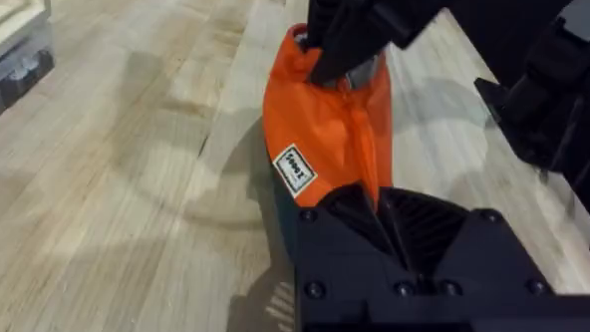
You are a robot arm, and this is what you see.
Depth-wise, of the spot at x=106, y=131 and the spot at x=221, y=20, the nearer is the spot at x=106, y=131.
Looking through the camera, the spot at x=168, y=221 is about 0.238m away.
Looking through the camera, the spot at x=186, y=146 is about 0.292m away.
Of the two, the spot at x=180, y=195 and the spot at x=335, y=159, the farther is the spot at x=180, y=195.
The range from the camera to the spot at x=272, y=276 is 0.236m.
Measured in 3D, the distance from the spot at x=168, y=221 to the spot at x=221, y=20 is 0.319m.
